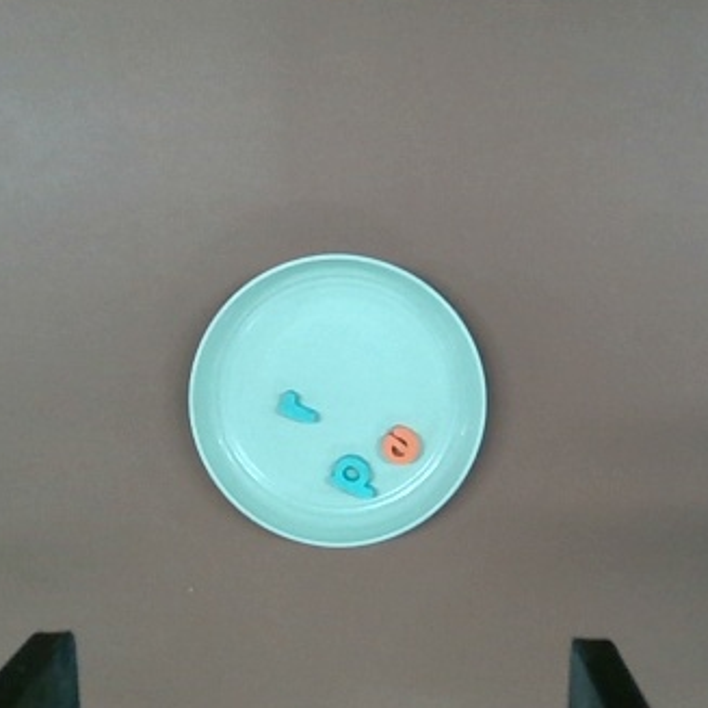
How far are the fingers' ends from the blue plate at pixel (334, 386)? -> About 41.7 centimetres.
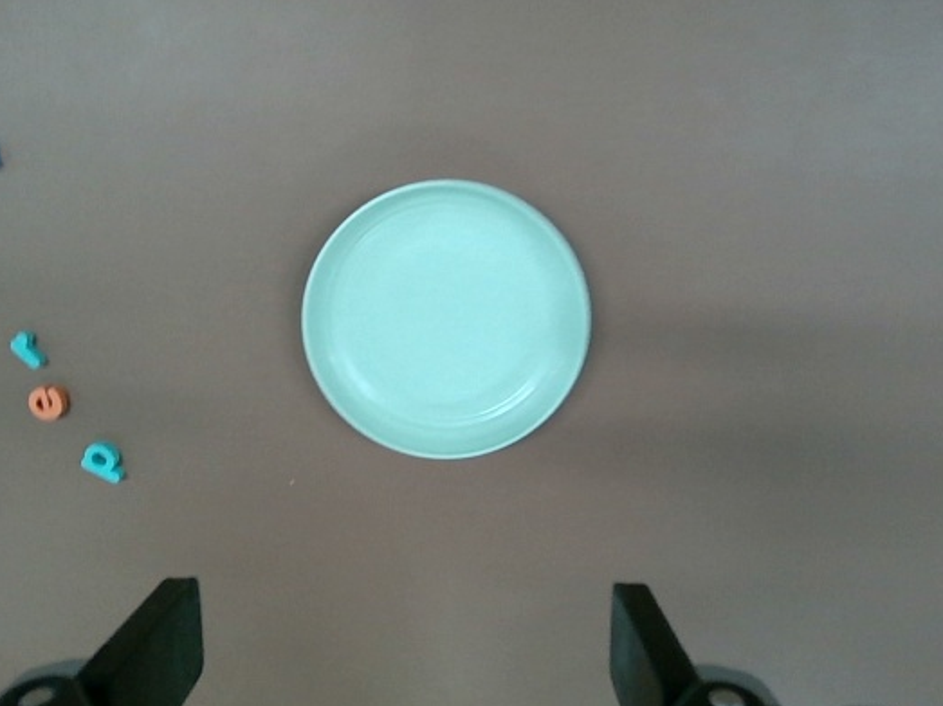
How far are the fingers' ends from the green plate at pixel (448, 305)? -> About 35.0 centimetres.
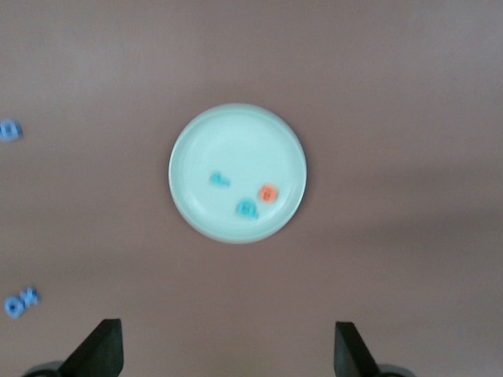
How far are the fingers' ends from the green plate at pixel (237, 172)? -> About 39.2 centimetres.
